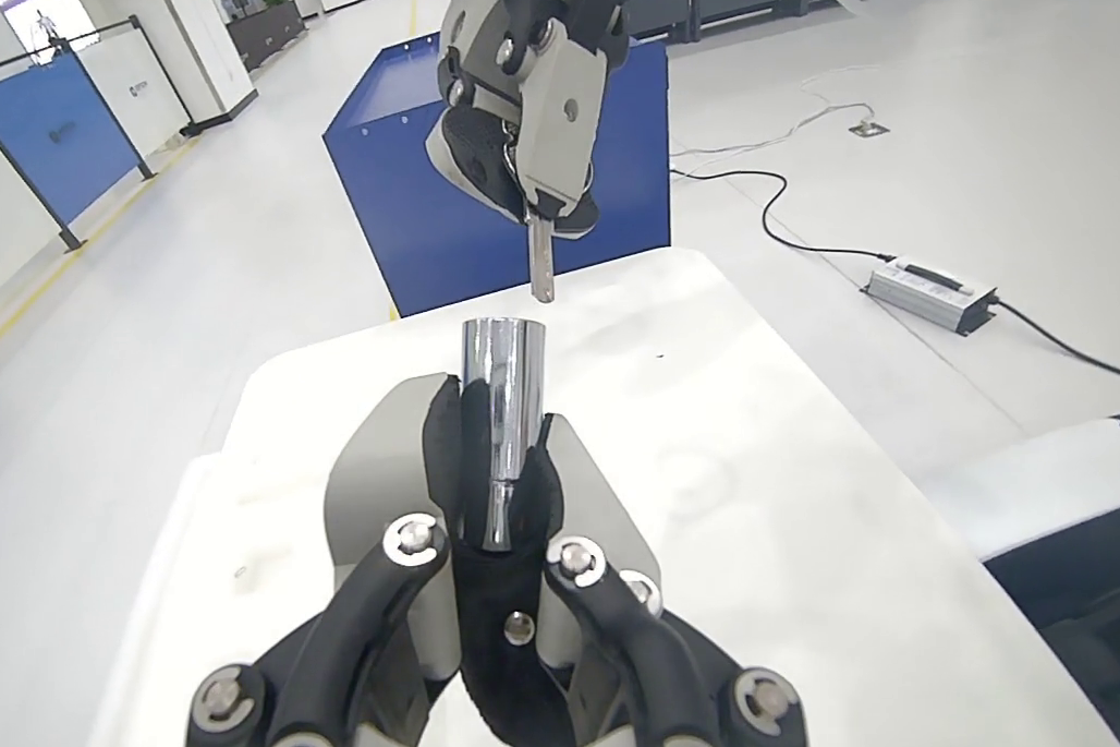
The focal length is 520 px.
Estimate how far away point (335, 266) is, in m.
2.265
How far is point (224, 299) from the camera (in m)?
2.320
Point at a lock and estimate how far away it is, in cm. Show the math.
Position in the image: (500, 434)
Edges: (503, 317), (503, 549)
Span in pixels = 549 - 317 = 232 px
Actual span ≈ 5.2 cm
Distance from the camera = focal length × actual span / span in pixels = 520 × 5.2 / 232 = 11.7 cm
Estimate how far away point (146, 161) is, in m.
4.643
